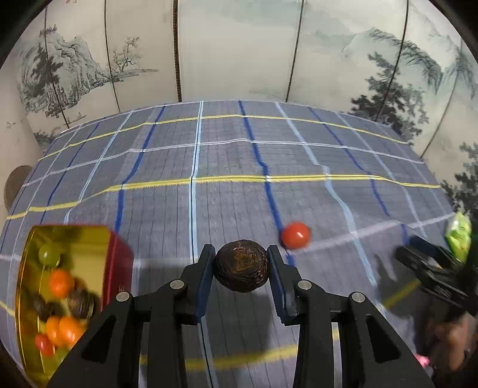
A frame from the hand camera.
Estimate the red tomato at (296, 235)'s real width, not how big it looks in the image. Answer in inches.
1.3 in
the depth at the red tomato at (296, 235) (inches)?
7.2 in
